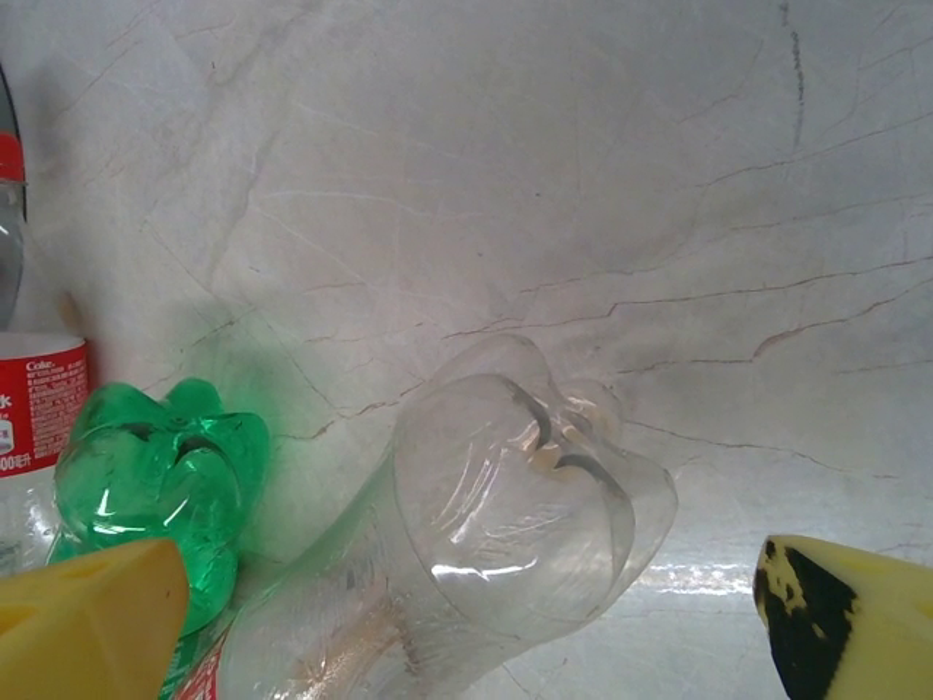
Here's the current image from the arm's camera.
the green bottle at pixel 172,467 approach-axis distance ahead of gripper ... 0.068 m
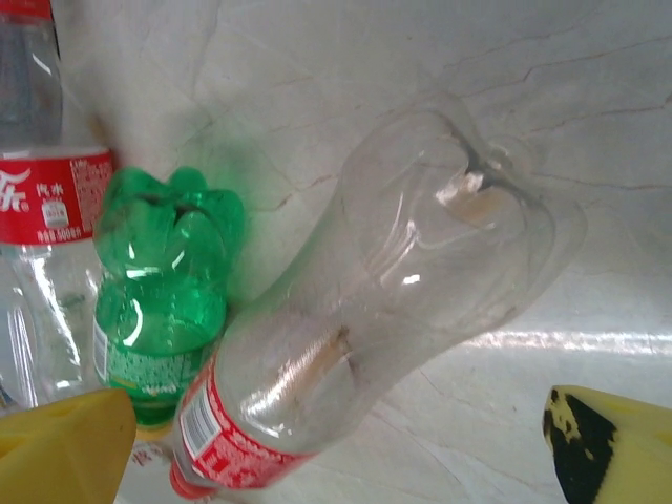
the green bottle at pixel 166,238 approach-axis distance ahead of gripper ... 0.080 m
